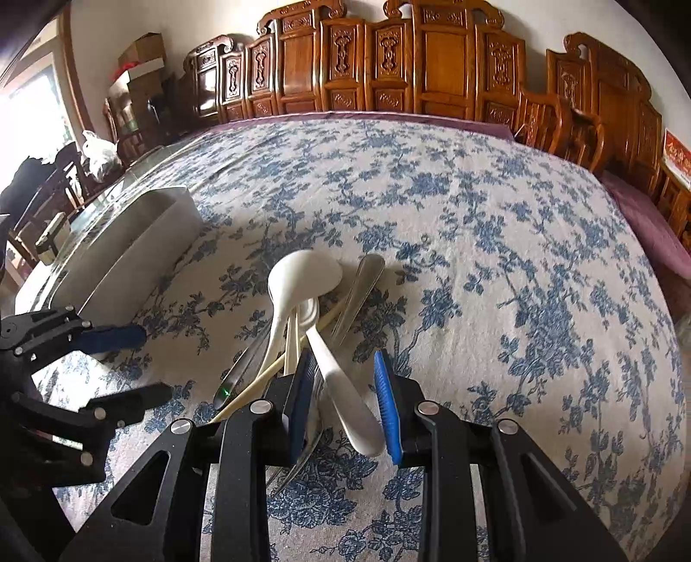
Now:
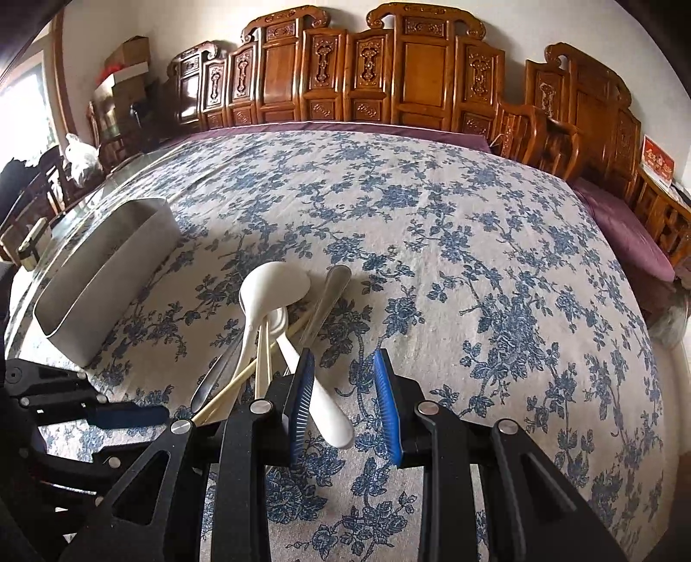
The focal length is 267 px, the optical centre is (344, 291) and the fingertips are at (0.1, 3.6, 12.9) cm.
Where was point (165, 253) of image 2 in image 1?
[187, 243]
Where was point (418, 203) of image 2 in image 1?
[449, 192]
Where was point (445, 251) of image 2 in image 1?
[480, 241]
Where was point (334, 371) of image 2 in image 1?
[367, 366]
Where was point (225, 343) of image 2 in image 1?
[251, 335]
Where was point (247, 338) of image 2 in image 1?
[275, 331]
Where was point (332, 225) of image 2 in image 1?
[362, 212]
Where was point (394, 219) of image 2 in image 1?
[425, 208]
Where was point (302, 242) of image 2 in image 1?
[331, 230]
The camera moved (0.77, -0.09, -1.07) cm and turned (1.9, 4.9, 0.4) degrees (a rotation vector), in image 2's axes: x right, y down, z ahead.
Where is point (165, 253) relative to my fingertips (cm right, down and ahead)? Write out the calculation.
Same point in image 1: (187, 243)
Lens distortion: too large to triangulate
Depth by eye ≈ 24.9 cm
Right of the camera ≈ -20.1 cm
Down from the camera ≈ -4.3 cm
From the fingertips = (right, down, depth) - fingertips = (-20.1, -4.3, 24.9) - (0.1, 3.6, 12.9) = (-20.2, -7.9, 12.0) cm
Between the fingers? no
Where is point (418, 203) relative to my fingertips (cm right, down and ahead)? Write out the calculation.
Same point in image 1: (449, 192)
Lens distortion: too large to triangulate
Depth by eye ≈ 29.6 cm
Right of the camera ≈ 8.8 cm
Down from the camera ≈ -10.5 cm
From the fingertips = (right, down, depth) - fingertips = (8.8, -10.5, 29.6) - (0.1, 3.6, 12.9) = (8.7, -14.1, 16.7) cm
Between the fingers? no
